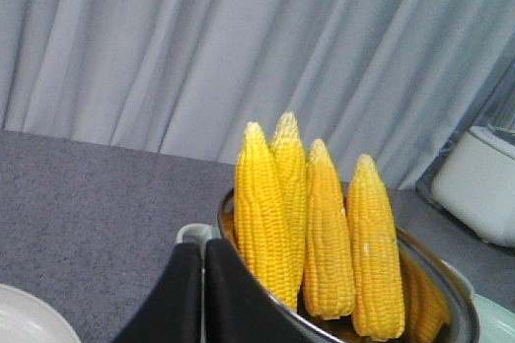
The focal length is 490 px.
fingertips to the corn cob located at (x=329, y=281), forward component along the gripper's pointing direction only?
10.9 inches.
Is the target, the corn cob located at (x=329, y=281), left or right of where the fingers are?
Right.
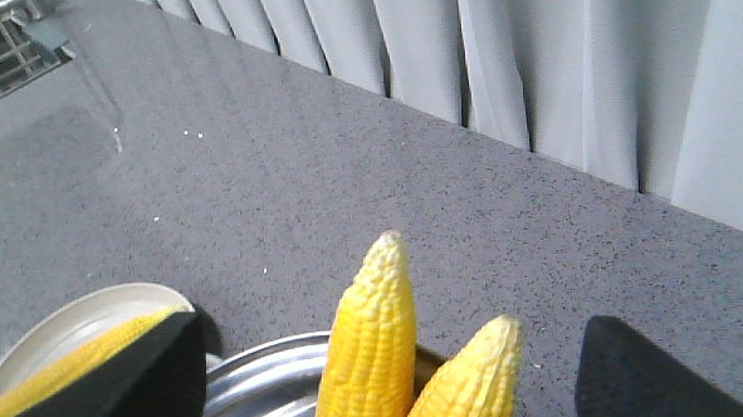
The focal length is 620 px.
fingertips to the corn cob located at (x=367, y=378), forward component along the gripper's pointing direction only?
5.2 inches.
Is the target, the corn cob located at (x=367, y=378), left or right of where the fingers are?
Left.
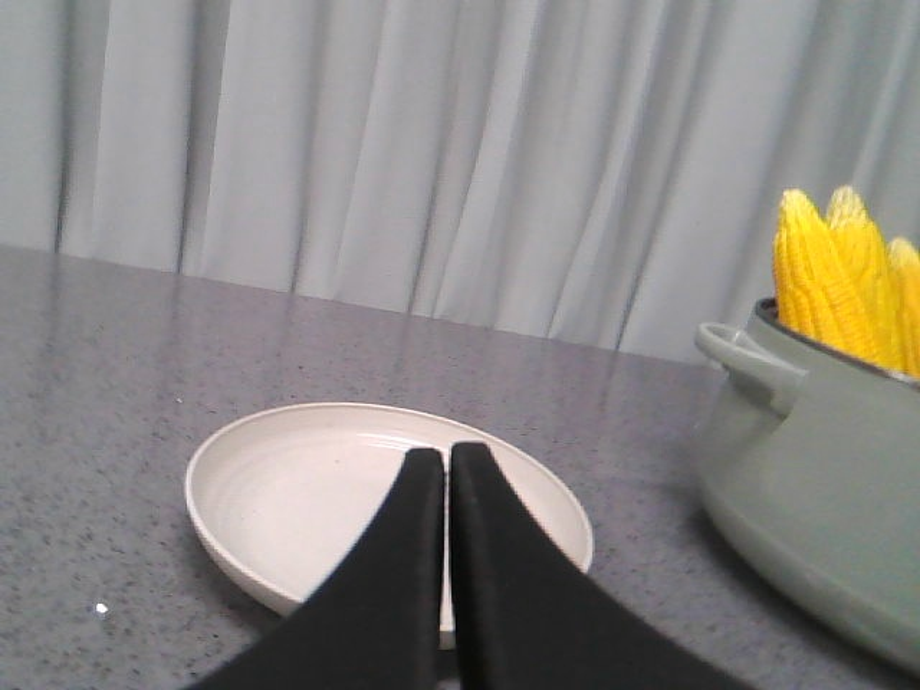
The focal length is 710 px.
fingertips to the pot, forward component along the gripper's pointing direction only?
7.7 inches.
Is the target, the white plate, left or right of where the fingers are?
Left.
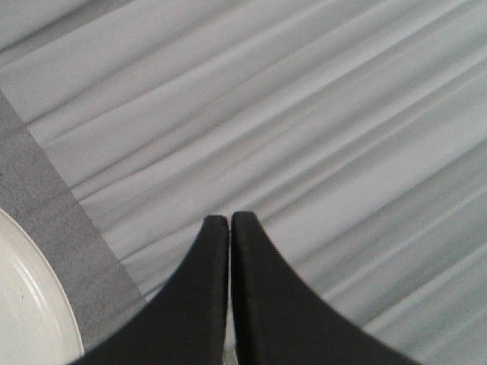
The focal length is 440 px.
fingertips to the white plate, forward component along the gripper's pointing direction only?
7.0 inches.
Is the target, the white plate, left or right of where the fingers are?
Left.
